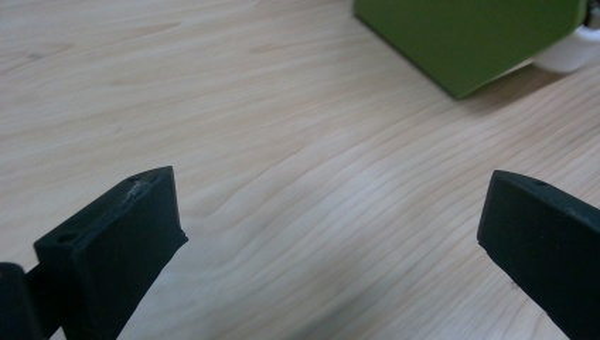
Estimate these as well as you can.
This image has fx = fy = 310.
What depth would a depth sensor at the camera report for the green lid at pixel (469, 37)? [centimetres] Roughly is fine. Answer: 18
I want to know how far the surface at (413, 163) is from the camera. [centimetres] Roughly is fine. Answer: 17
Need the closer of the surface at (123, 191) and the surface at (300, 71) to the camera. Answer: surface at (123, 191)
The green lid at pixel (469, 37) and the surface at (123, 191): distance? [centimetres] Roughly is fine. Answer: 19
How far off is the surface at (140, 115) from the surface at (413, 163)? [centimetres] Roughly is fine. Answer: 16
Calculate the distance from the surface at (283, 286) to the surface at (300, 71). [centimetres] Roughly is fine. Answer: 14
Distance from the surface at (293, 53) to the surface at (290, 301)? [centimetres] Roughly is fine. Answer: 17
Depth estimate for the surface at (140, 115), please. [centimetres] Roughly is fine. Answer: 17
